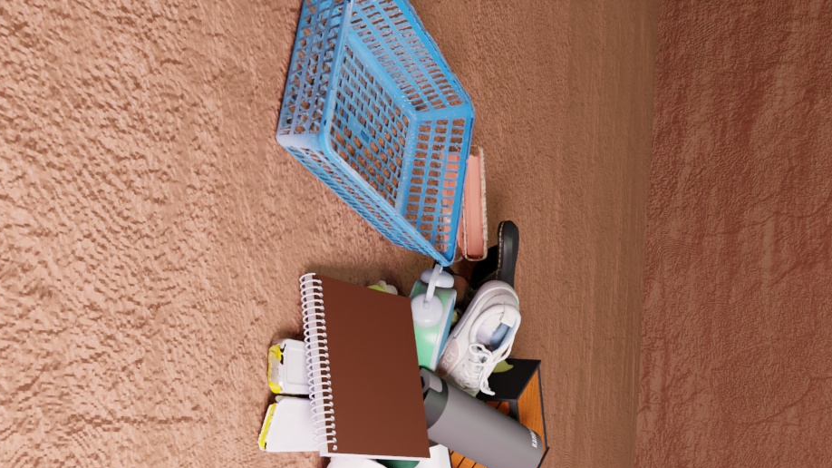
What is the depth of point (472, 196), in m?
1.297
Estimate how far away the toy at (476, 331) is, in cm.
129.4
